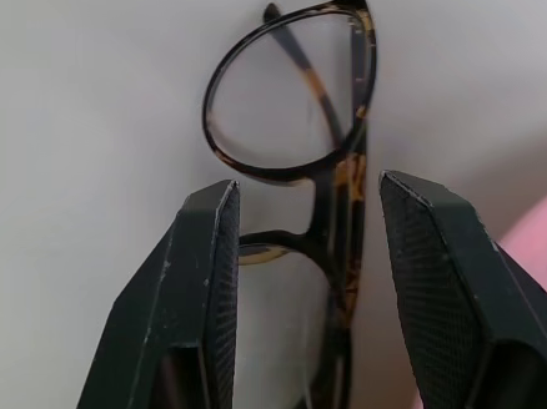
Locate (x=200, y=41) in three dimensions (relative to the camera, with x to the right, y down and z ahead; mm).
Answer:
(-23, -51, 150)

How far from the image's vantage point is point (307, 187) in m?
0.140

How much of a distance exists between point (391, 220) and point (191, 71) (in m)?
0.083

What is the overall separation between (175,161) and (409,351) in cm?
8.2

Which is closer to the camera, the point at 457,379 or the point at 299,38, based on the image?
the point at 457,379

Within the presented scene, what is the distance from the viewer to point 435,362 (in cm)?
7.4

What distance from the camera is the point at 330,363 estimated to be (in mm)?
125

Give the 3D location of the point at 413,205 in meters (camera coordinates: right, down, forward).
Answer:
(0.023, 0.000, 0.082)

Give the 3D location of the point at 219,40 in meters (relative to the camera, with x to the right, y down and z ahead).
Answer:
(-0.017, -0.052, 0.151)

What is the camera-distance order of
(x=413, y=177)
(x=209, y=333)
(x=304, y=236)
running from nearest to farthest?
(x=209, y=333) < (x=413, y=177) < (x=304, y=236)

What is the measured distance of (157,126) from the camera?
0.142 meters

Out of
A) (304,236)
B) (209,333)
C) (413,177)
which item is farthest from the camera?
(304,236)

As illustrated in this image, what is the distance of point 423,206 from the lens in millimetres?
78

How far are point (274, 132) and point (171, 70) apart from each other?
3.7 cm

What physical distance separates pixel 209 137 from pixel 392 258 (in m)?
0.069

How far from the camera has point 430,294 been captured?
0.247 feet

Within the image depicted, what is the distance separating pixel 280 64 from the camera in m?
0.150

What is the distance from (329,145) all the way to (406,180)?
2.08 inches

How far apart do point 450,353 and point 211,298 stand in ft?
0.110

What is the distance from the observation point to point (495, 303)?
6.4 cm

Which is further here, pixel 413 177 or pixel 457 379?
pixel 413 177

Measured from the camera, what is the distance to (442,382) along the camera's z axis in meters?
0.072

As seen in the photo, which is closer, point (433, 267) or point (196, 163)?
point (433, 267)
